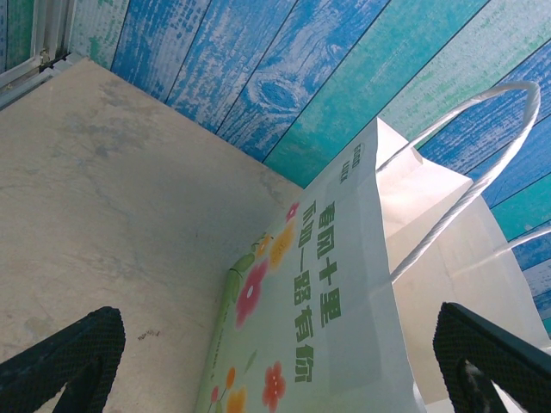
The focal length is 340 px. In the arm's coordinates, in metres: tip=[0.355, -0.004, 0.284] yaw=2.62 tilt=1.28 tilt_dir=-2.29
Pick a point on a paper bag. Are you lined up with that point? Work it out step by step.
Paper bag: pixel (331, 361)
Spot straight below the gripper: below the image
Gap right in the image ≈ 0.069 m
Gap up in the image ≈ 0.018 m
Image right, in the arm's axes = (cos(yaw), sin(yaw)) = (cos(2.62), sin(2.62)) = (-0.867, 0.498)
Image up, in the arm's axes = (-sin(yaw), cos(yaw)) = (-0.498, -0.867)
Move = gap right · image right + gap up · image up = 0.069 · (-0.867, 0.498) + 0.018 · (-0.498, -0.867) = (-0.069, 0.019) m
Target = tip + move = (0.355, -0.004) + (-0.069, 0.019) = (0.286, 0.015) m
Length of the move = √((-0.069)² + 0.019²) = 0.072 m
Lined up (within 0.02 m)? 0.072 ≥ 0.02, so no
